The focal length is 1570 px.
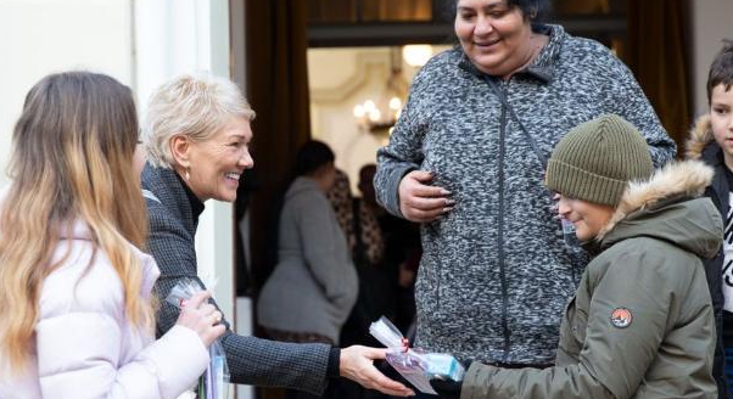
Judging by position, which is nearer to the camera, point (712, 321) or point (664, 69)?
point (712, 321)

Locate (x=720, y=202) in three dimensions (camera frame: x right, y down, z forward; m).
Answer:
(1.01, 0.01, 4.46)

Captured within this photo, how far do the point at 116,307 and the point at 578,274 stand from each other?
144cm

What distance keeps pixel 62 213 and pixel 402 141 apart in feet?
4.85

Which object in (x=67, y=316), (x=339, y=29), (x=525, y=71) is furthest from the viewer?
(x=339, y=29)

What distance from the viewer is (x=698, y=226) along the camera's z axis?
133 inches

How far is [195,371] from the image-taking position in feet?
9.92

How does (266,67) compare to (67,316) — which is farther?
(266,67)

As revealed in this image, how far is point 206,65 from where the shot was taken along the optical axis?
6.01 meters

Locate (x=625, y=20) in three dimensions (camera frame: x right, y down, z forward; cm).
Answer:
(162, -112, 979)

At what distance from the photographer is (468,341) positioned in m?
3.95

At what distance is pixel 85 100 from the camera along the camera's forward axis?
3.00 meters

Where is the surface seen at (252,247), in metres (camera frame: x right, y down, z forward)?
(-0.65, 0.28, 9.02)

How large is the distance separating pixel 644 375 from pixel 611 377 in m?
0.10

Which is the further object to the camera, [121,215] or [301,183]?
[301,183]

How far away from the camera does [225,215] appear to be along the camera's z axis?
20.3ft

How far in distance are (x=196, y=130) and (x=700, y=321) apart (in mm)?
1235

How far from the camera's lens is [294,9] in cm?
955

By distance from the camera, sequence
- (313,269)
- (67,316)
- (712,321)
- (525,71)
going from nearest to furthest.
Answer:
(67,316), (712,321), (525,71), (313,269)

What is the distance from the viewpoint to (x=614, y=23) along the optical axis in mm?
9806

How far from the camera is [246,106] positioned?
3.78 meters

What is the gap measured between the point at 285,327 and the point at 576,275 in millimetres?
4556

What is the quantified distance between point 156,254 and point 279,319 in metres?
4.89
